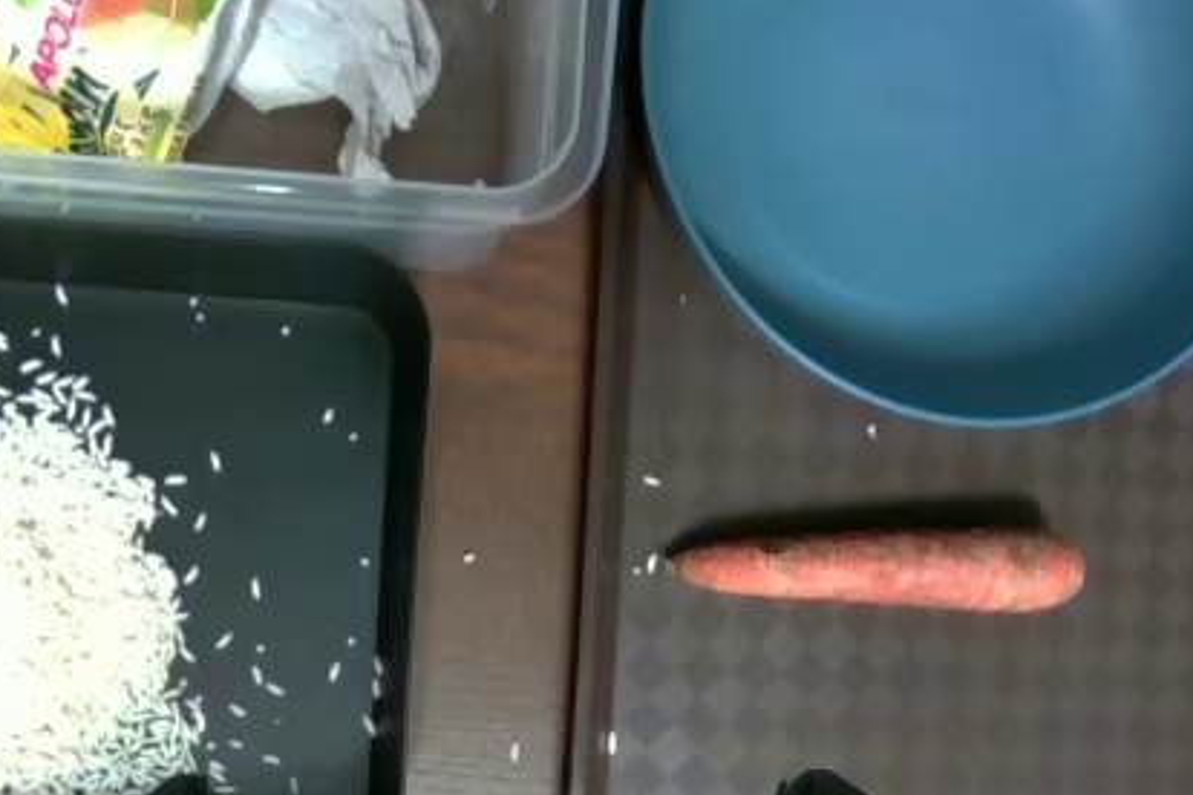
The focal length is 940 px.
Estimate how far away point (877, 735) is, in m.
0.309
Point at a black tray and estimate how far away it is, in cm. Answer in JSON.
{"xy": [309, 341], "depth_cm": 28.7}
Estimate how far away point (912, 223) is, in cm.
30.7
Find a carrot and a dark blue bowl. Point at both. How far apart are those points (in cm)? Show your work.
Carrot: pixel (984, 571), depth ≈ 28.5 cm
Dark blue bowl: pixel (984, 154), depth ≈ 31.0 cm
Offset across the image ≈ 13.8 cm
Depth offset = 31.0 − 28.5 = 2.5 cm
Straight-line distance = √(offset across the image² + depth offset²) = √(13.8² + 2.5²) = 14.0 cm
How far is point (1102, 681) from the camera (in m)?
0.317
